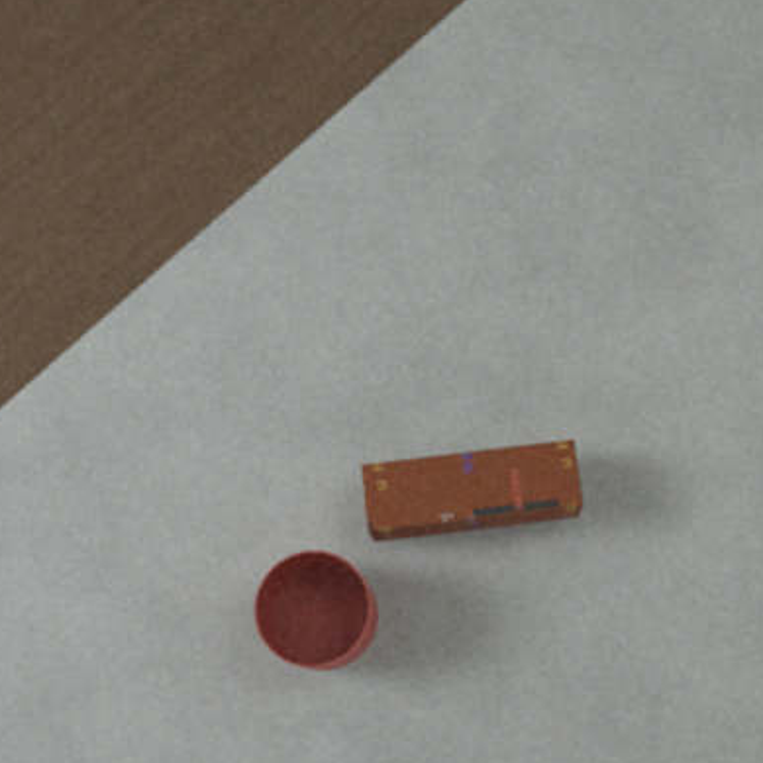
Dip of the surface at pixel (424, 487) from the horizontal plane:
0 deg
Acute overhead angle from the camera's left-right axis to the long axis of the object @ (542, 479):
6 deg
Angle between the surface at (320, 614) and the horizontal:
0 deg
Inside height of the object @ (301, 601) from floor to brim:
49 millimetres
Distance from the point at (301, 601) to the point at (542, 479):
155 millimetres
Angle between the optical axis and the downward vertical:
16 deg
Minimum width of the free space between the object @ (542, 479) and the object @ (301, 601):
20 millimetres
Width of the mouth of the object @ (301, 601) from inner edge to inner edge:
60 millimetres
